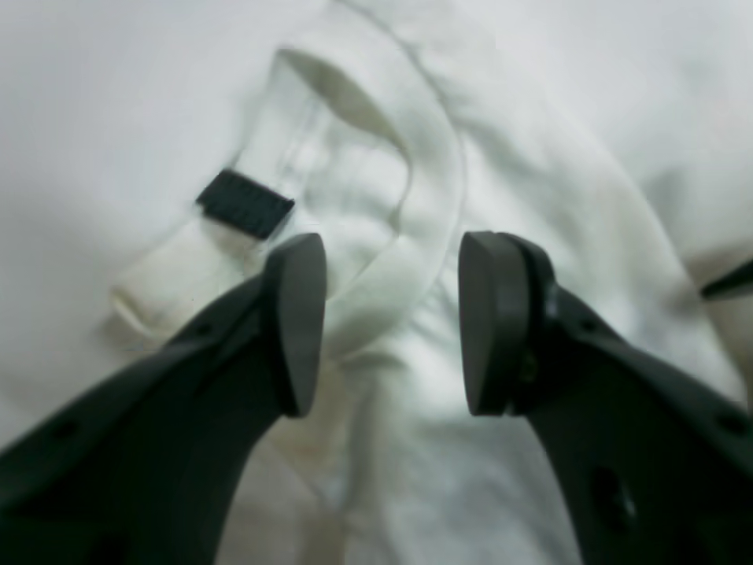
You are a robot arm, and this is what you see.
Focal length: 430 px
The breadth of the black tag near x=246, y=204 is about 3 cm.
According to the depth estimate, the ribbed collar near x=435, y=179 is 20 cm from the camera.
